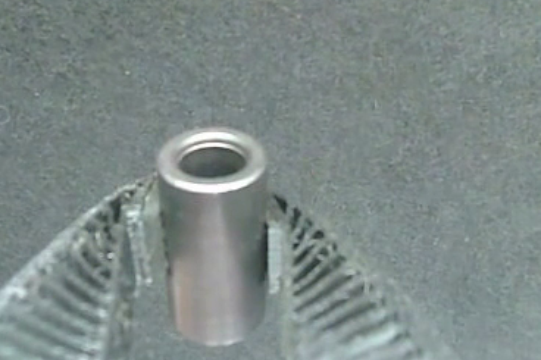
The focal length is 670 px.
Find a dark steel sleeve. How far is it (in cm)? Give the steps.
Location: (213, 250)
Endpoints: (208, 130), (225, 343)
Apparent size = √((225 − 208)² + (343 − 130)²) = 214 px
Real size ≈ 4.1 cm
Distance from the camera = focal length × real size ÷ apparent size = 670 × 4.1 ÷ 214 = 12.8 cm
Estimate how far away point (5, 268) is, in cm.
21.9
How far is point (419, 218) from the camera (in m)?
0.200
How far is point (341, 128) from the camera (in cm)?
20.2
